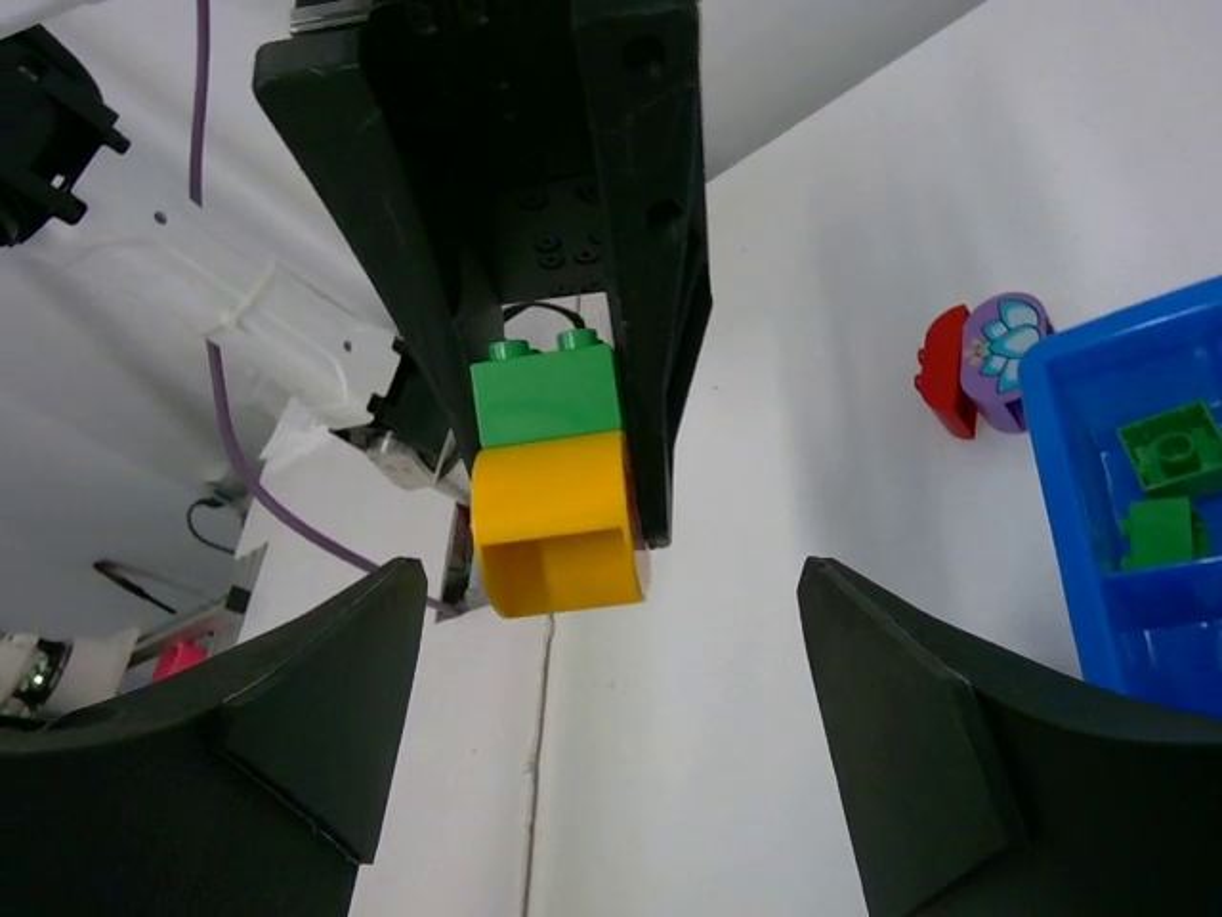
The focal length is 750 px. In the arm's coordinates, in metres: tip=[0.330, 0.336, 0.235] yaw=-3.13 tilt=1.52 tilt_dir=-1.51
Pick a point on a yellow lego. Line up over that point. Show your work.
Yellow lego: pixel (554, 524)
Going straight down, the gripper lands at: (648, 599)
Offset right in the image ≈ -0.008 m
Offset up in the image ≈ 0.011 m
Image right, in the arm's axes = (cos(yaw), sin(yaw)) = (cos(-3.13), sin(-3.13)) = (-1.000, -0.012)
Image up, in the arm's axes = (-sin(yaw), cos(yaw)) = (0.012, -1.000)
Move = offset right * image right + offset up * image up = -0.008 * (-1.000, -0.012) + 0.011 * (0.012, -1.000) = (0.008, -0.011) m
Target = tip + move = (0.330, 0.336) + (0.008, -0.011) = (0.338, 0.325) m
Distance to move = sqrt(0.008^2 + (-0.011)^2) = 0.014 m
Lined up to begin with (within 0.02 m)? 0.014 < 0.02, so yes
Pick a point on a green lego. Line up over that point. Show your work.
Green lego: pixel (531, 396)
Going straight down, the gripper lands at: (648, 599)
Offset right in the image ≈ -0.011 m
Offset up in the image ≈ 0.042 m
Image right, in the arm's axes = (cos(yaw), sin(yaw)) = (cos(-3.13), sin(-3.13)) = (-1.000, -0.012)
Image up, in the arm's axes = (-sin(yaw), cos(yaw)) = (0.012, -1.000)
Move = offset right * image right + offset up * image up = -0.011 * (-1.000, -0.012) + 0.042 * (0.012, -1.000) = (0.012, -0.042) m
Target = tip + move = (0.330, 0.336) + (0.012, -0.042) = (0.342, 0.294) m
Distance to move = sqrt(0.012^2 + (-0.042)^2) = 0.044 m
Lined up to begin with (within 0.02 m)? 0.044 >= 0.02, so no
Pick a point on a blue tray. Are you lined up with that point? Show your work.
Blue tray: pixel (1148, 625)
Going straight down, the gripper lands at: (648, 599)
Offset right in the image ≈ 0.077 m
Offset up in the image ≈ 0.051 m (measured in the arm's xy plane; from this camera angle, the point appears below the landing spot)
Image right, in the arm's axes = (cos(yaw), sin(yaw)) = (cos(-3.13), sin(-3.13)) = (-1.000, -0.012)
Image up, in the arm's axes = (-sin(yaw), cos(yaw)) = (0.012, -1.000)
Move = offset right * image right + offset up * image up = 0.077 * (-1.000, -0.012) + 0.051 * (0.012, -1.000) = (-0.076, -0.052) m
Target = tip + move = (0.330, 0.336) + (-0.076, -0.052) = (0.254, 0.284) m
Distance to move = sqrt((-0.076)^2 + (-0.052)^2) = 0.092 m
Lined up (within 0.02 m)? 0.092 >= 0.02, so no
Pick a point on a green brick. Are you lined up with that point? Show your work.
Green brick: pixel (1165, 533)
Going straight down, the gripper lands at: (648, 599)
Offset right in the image ≈ 0.095 m
Offset up in the image ≈ 0.072 m
Image right, in the arm's axes = (cos(yaw), sin(yaw)) = (cos(-3.13), sin(-3.13)) = (-1.000, -0.012)
Image up, in the arm's axes = (-sin(yaw), cos(yaw)) = (0.012, -1.000)
Move = offset right * image right + offset up * image up = 0.095 * (-1.000, -0.012) + 0.072 * (0.012, -1.000) = (-0.094, -0.073) m
Target = tip + move = (0.330, 0.336) + (-0.094, -0.073) = (0.236, 0.263) m
Distance to move = sqrt((-0.094)^2 + (-0.073)^2) = 0.119 m
Lined up (within 0.02 m)? 0.119 >= 0.02, so no
